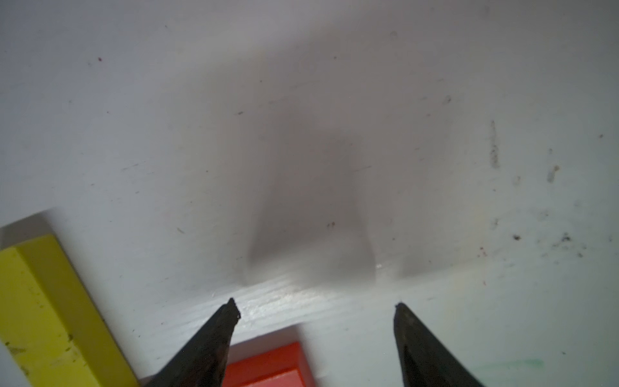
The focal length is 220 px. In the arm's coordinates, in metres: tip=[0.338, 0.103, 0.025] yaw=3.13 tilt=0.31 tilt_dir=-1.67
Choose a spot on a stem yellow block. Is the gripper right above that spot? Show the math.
Stem yellow block: pixel (54, 333)
Going straight down, the gripper lands at: (308, 293)
Gap right in the picture: about -0.109 m
Gap up in the picture: about -0.005 m
Picture right, in the arm's axes = (cos(yaw), sin(yaw)) = (cos(3.13), sin(3.13)) = (-1.000, 0.012)
Picture up, in the arm's axes = (-sin(yaw), cos(yaw)) = (-0.012, -1.000)
Move = gap right * picture right + gap up * picture up = -0.109 * (-1.000, 0.012) + (-0.005) * (-0.012, -1.000) = (0.109, 0.004) m
Goal = tip + move = (0.338, 0.103) + (0.109, 0.004) = (0.447, 0.107) m
Length of the move = sqrt(0.109^2 + 0.004^2) = 0.109 m
Lined up (within 0.02 m)? 0.109 >= 0.02, so no
